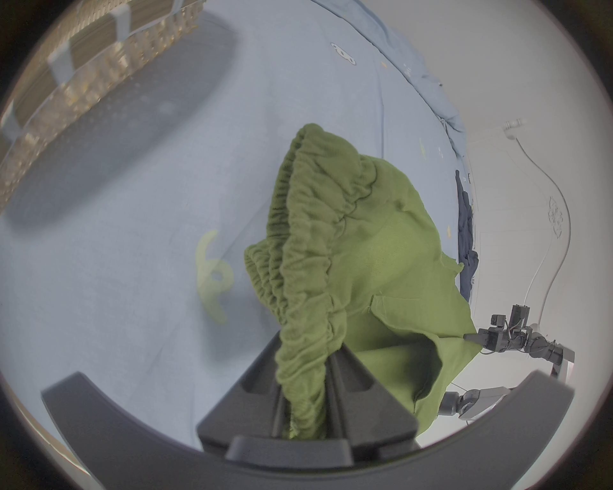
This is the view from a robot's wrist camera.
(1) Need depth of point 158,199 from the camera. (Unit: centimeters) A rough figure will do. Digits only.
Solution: 7
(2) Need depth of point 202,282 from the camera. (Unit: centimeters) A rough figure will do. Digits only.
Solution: 8
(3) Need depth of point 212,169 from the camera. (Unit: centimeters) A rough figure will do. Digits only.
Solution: 9
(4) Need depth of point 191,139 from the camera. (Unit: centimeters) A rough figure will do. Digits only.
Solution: 8
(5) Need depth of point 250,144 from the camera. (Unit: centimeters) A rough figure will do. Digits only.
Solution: 10
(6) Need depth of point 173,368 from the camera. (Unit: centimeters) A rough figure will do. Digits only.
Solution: 7
